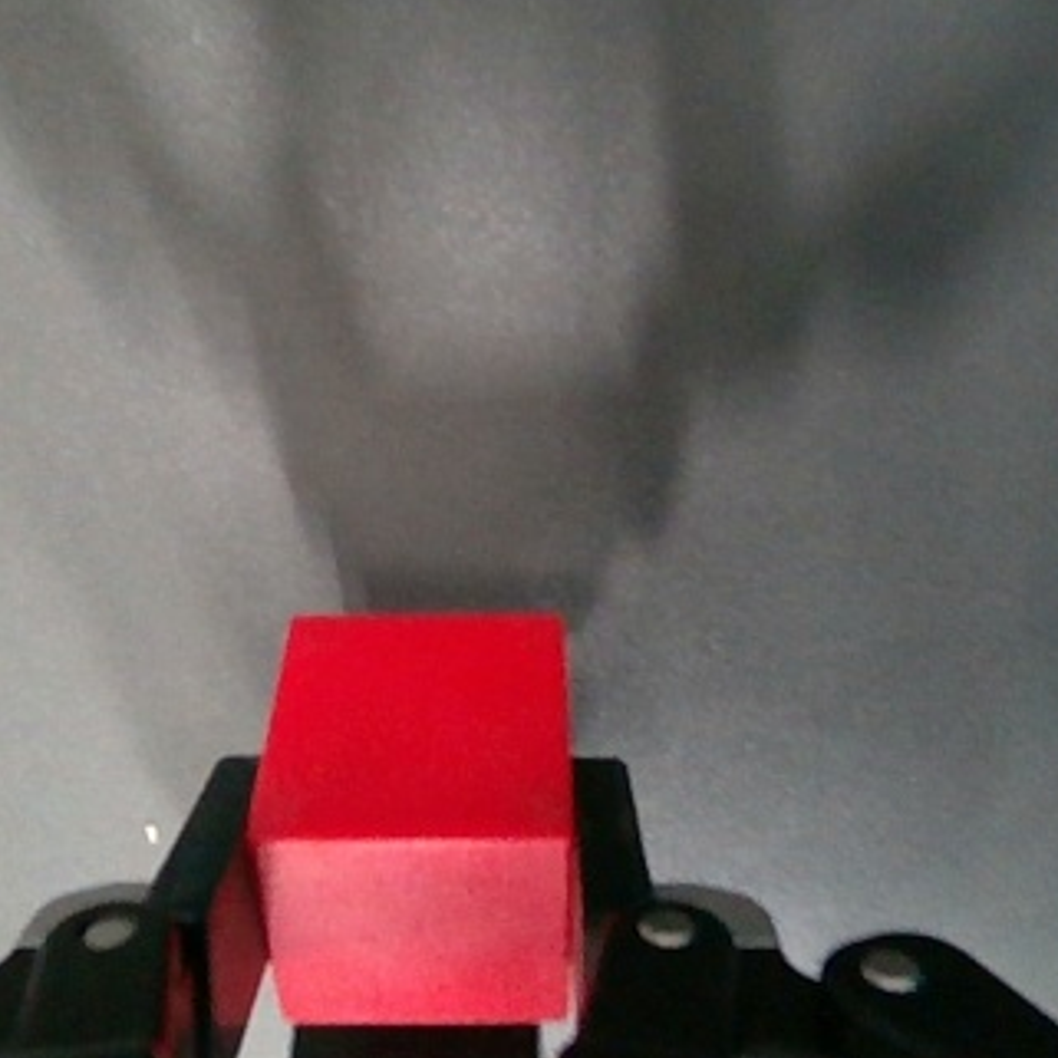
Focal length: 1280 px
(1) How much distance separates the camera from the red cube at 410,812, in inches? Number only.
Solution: 5.5
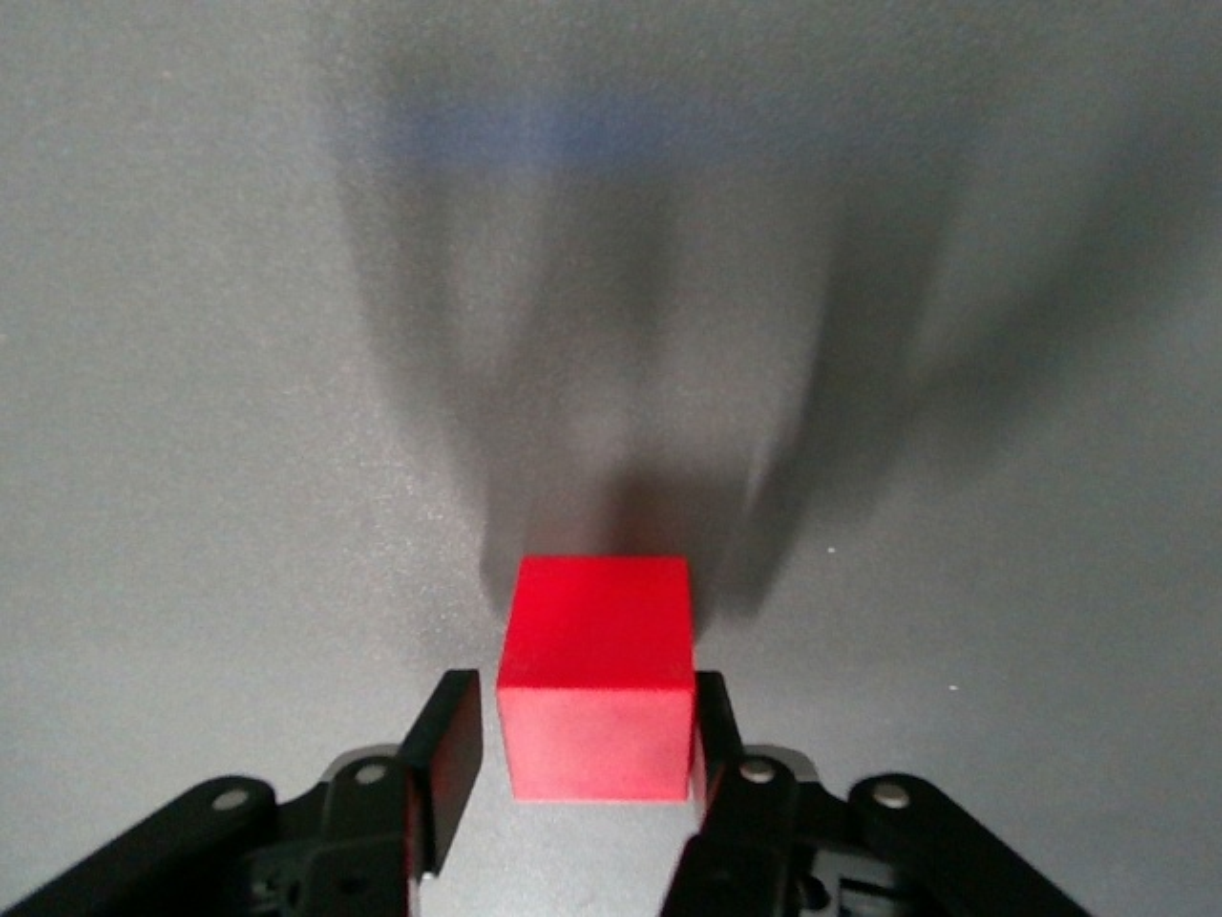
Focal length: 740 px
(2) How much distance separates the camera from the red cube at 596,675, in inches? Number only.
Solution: 5.2
